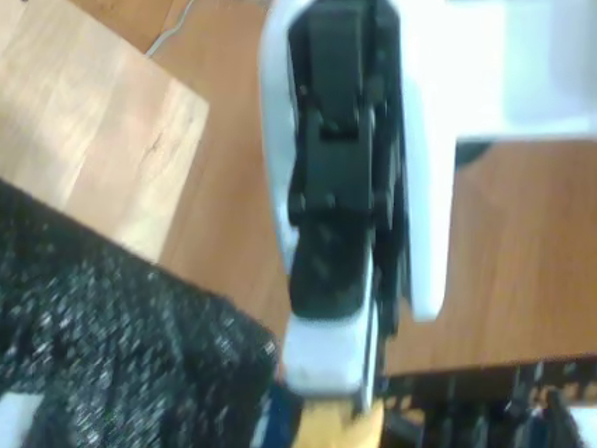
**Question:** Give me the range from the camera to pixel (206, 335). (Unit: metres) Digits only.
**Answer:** 0.579

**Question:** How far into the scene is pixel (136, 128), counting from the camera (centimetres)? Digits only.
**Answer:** 68.8

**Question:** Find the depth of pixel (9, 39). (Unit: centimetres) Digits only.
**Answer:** 61.9

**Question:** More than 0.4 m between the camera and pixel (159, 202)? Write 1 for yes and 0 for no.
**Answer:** 1

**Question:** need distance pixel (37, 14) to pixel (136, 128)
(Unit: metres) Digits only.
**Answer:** 0.113

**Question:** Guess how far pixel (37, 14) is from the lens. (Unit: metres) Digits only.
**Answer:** 0.638

